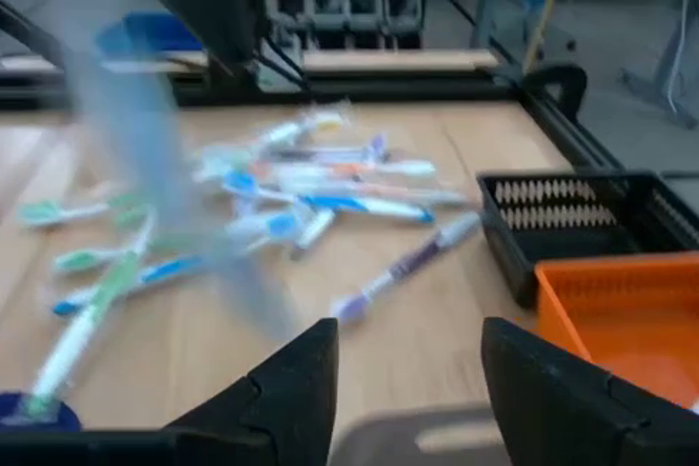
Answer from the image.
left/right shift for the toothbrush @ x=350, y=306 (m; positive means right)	-0.020
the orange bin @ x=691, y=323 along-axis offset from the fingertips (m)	0.188
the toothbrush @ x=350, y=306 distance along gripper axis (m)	0.195
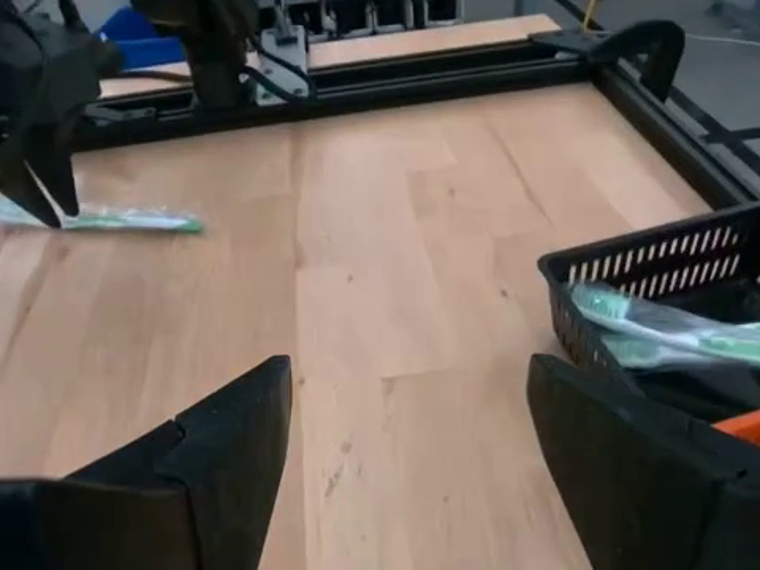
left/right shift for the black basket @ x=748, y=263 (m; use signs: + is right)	0.221
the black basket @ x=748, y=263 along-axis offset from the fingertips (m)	0.192
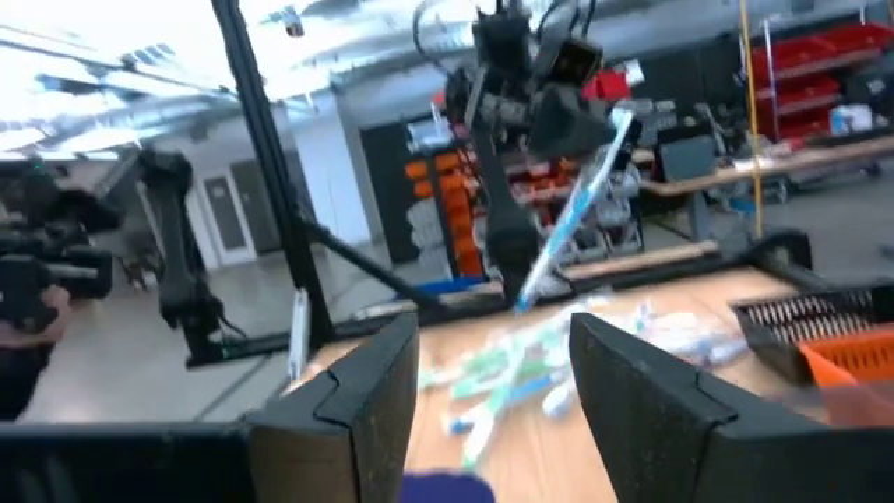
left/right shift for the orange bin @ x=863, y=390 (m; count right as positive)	0.237
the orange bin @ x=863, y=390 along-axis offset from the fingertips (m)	0.127
